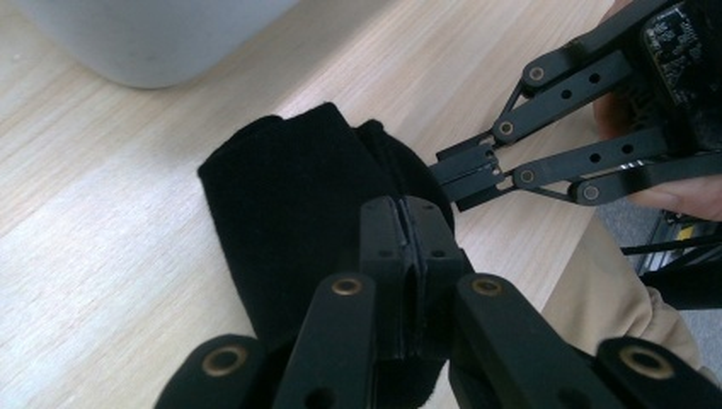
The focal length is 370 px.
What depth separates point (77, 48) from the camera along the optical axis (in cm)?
11.6

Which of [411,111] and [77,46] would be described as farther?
[411,111]

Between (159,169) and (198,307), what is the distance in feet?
0.176

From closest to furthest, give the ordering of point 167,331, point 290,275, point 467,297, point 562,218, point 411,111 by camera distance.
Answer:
point 467,297, point 290,275, point 167,331, point 411,111, point 562,218

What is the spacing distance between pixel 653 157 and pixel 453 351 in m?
0.110

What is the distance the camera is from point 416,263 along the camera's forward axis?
0.262 ft

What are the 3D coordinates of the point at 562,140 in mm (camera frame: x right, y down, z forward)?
(117, -37, 213)

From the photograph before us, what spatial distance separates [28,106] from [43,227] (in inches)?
1.67

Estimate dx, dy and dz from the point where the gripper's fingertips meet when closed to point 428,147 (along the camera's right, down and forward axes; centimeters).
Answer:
(2.3, -3.6, 6.8)

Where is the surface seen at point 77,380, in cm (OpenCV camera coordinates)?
(-9.3, 5.8, 12.0)

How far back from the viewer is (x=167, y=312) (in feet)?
0.433

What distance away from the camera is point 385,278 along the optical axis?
0.076 metres

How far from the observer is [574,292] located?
10.81 inches

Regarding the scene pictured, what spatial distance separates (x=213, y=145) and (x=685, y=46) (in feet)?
0.546

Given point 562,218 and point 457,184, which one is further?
point 562,218

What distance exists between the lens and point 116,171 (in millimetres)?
133

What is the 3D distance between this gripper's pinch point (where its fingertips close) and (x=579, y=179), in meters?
0.077

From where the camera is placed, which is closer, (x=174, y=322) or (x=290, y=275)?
(x=290, y=275)

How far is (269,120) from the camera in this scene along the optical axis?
0.150 m

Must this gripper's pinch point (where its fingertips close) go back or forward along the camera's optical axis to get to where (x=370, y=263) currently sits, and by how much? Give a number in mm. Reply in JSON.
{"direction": "back", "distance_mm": 38}

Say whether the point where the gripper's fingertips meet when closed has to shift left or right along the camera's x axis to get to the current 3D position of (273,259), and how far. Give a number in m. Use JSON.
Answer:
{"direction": "left", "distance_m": 0.034}

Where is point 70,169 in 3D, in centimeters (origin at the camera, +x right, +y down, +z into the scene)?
(-10.2, -1.2, 12.8)

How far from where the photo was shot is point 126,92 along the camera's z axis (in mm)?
138

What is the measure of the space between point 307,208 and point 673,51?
0.417ft

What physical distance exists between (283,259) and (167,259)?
0.058m

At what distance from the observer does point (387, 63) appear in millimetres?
180

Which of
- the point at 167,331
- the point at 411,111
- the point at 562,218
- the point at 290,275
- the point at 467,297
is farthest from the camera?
the point at 562,218
